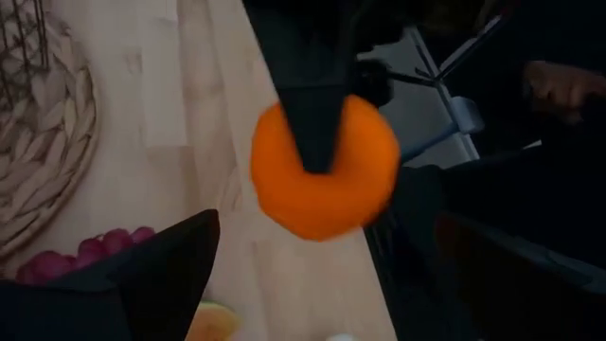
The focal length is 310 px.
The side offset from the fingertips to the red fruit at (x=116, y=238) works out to 6.1 inches to the left.
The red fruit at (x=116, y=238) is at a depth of 9.3 inches.
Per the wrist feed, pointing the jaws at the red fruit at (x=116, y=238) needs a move down.
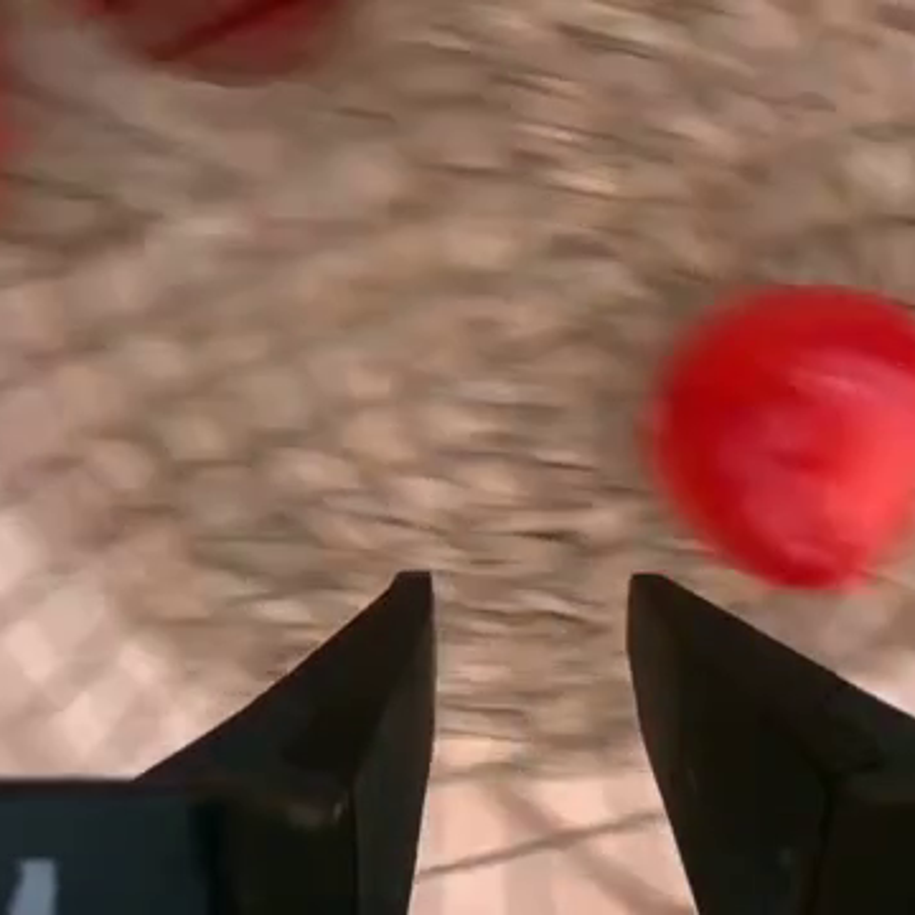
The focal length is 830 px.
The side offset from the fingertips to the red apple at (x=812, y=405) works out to 2.9 inches to the right.
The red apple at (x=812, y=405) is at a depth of 7.8 inches.
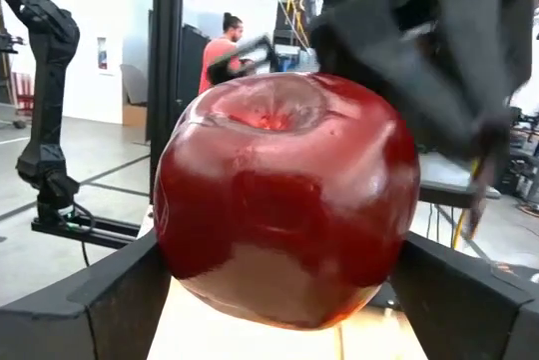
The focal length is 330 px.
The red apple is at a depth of 2.8 inches.
